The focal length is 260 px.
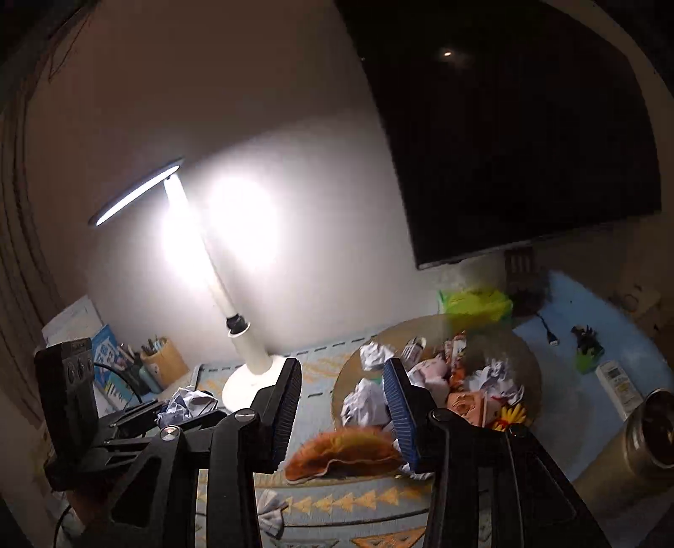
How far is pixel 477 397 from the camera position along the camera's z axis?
0.251 metres

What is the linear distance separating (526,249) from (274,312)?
54.3 cm

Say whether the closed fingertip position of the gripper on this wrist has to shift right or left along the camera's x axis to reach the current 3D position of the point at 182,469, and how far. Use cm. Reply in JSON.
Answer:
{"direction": "left", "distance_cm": 4.6}

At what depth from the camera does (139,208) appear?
0.409 meters

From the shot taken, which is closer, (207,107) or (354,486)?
(354,486)

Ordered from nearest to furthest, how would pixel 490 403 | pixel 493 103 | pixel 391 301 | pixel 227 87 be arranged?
pixel 490 403 → pixel 493 103 → pixel 227 87 → pixel 391 301

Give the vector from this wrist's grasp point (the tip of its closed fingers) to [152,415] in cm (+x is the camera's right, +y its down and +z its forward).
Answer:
(-16.9, 6.8, 4.2)

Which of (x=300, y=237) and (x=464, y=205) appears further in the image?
(x=300, y=237)

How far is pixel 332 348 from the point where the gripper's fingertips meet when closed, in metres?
0.411

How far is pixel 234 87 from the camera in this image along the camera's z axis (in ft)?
1.061

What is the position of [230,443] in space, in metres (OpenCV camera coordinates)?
(-0.031, 0.041, 0.061)

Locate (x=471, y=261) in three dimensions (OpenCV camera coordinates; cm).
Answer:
(25.8, -7.1, 46.1)

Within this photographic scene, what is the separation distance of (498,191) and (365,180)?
0.230m

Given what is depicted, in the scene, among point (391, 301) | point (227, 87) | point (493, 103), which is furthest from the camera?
point (391, 301)

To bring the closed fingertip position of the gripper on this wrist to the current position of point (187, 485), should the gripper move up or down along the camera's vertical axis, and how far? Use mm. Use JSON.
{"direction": "down", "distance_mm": 18}

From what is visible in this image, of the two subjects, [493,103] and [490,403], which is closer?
[490,403]

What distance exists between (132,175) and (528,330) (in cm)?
85.1

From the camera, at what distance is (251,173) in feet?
1.324

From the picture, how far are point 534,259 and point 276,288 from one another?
1.772 ft

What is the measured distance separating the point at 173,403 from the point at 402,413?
0.585 feet

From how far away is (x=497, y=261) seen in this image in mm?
453

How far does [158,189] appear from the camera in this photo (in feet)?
1.305

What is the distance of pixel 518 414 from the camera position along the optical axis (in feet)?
0.714

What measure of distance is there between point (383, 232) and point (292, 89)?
1.033 feet

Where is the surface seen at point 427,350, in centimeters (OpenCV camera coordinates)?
(14.6, 8.8, 41.1)

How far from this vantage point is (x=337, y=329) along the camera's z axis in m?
0.552

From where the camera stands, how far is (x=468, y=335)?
37.8 cm
